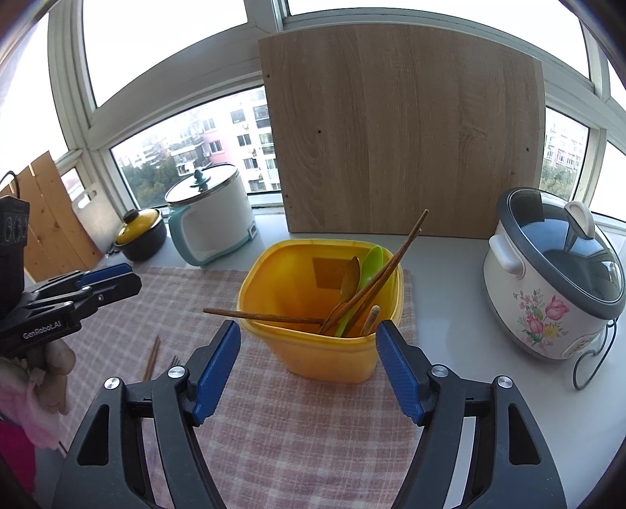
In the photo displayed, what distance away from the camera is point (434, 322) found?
30.9cm

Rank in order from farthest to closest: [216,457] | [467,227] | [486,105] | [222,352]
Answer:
[467,227] > [486,105] > [216,457] > [222,352]

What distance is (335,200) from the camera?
453 mm

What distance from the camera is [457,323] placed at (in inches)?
11.72

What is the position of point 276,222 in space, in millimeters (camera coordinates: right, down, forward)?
(-76, -89, 559)

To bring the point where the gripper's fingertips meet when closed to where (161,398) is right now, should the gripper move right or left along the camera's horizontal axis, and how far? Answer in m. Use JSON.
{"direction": "left", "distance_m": 0.049}

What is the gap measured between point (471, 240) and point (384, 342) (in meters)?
0.442

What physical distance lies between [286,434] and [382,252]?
0.771 ft

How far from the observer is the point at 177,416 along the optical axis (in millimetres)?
53

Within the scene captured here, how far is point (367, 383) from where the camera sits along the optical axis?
26.4cm

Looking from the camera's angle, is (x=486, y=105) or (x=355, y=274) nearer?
(x=355, y=274)

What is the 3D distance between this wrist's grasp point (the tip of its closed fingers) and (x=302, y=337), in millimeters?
50

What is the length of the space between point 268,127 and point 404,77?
0.333 meters

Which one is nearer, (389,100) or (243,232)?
(389,100)

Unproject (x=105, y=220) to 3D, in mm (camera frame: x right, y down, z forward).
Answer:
(-722, -142, 622)

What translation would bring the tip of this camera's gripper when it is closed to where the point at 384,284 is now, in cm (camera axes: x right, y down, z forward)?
(7.1, -1.4, 9.2)

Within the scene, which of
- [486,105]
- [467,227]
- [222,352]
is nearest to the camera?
[222,352]

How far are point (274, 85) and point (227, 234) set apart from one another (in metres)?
0.305

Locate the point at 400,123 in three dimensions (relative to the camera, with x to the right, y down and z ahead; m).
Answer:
(0.154, -0.231, 0.339)

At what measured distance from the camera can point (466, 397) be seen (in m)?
0.061

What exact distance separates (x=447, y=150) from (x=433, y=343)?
320 mm

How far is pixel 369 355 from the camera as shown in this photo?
19.4 cm

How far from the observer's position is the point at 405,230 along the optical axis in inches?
17.80

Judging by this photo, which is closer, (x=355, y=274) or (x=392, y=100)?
(x=355, y=274)

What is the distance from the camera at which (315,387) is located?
27.1 cm

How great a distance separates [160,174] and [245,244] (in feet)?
1.428

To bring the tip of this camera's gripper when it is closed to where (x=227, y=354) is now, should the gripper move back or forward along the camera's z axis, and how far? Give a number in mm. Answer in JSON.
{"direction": "back", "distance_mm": 32}
